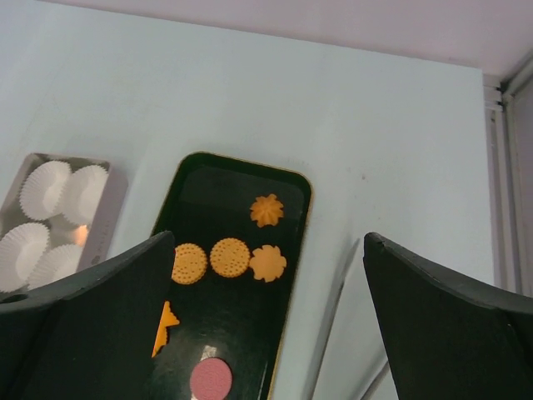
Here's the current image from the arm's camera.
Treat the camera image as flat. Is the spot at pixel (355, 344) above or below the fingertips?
Below

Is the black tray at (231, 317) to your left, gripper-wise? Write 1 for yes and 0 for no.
1

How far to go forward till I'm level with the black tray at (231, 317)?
Approximately 52 mm

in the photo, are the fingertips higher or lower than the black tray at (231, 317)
Higher

